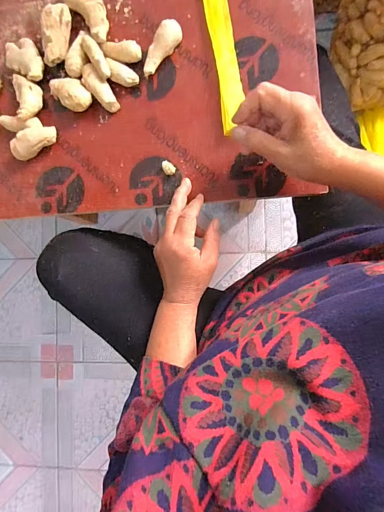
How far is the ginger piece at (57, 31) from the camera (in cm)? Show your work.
Opposite edges: (55, 3), (55, 66)
Actual size ≈ 8.5 cm
Size in pixels = 66 - 3 = 63 px
Focal length ≈ 310 px
Distance = focal length × actual size / size in pixels = 310 × 8.5 / 63 = 41.8 cm
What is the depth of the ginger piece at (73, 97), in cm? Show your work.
Opposite edges: (52, 79), (84, 111)
Actual size ≈ 6.1 cm
Size in pixels = √((84 - 52)² + (111 - 79)²) = 45 px
Distance = focal length × actual size / size in pixels = 310 × 6.1 / 45 = 42.0 cm
